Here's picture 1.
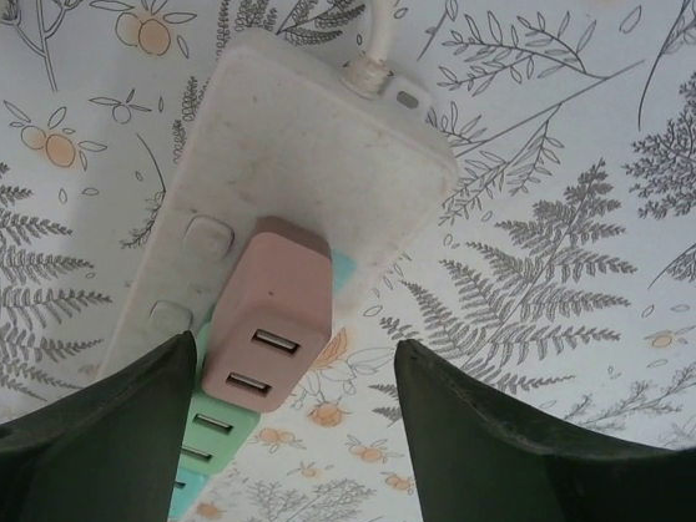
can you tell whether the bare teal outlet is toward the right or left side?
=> Left
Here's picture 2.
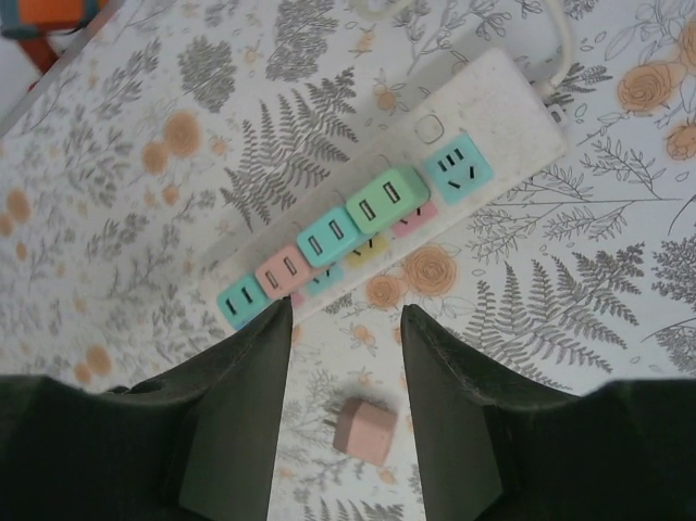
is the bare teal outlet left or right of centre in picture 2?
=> Right
